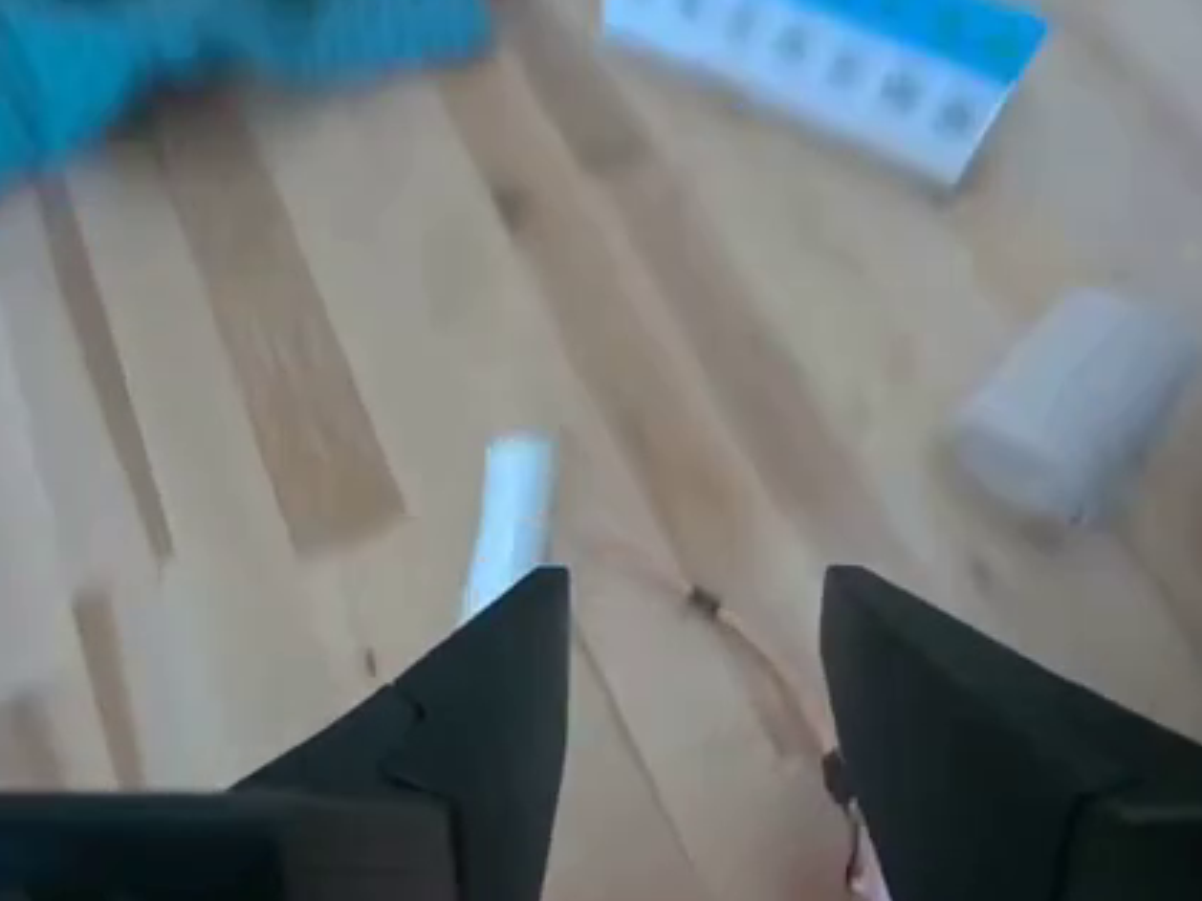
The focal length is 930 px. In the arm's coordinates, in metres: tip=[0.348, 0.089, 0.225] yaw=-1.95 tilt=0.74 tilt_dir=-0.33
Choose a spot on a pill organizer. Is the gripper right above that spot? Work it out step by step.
Pill organizer: at (781, 7)
Where the gripper would land: (668, 743)
Offset right in the image ~ 0.060 m
Offset up in the image ~ 0.318 m
Image right, in the arm's axes = (cos(yaw), sin(yaw)) = (cos(-1.95), sin(-1.95)) = (-0.370, -0.929)
Image up, in the arm's axes = (-sin(yaw), cos(yaw)) = (0.929, -0.370)
Move = offset right * image right + offset up * image up = 0.060 * (-0.370, -0.929) + 0.318 * (0.929, -0.370) = (0.273, -0.173) m
New position = tip + move = (0.348, 0.089) + (0.273, -0.173) = (0.621, -0.084) m
Length of the move = sqrt(0.273**2 + (-0.173)**2) = 0.323 m
Lined up (within 0.02 m)? 0.323 >= 0.02, so no
